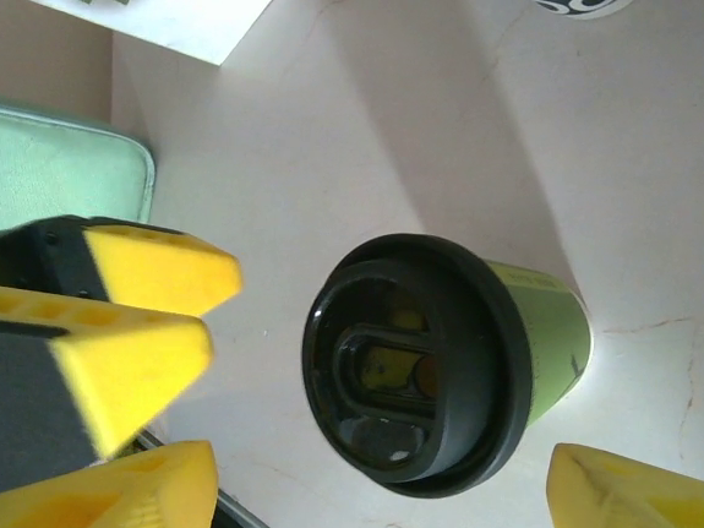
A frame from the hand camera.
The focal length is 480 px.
Query: What horizontal direction, left or right, takes the lid at pixel (415, 363) to the cup at pixel (545, 338) in this picture?
1) left
2) right
Result: 2
Query: Assess: does a 20 mm forward motion of the gripper take the fingertips past the lid at pixel (415, 363)?
1) Yes
2) No
Result: 2
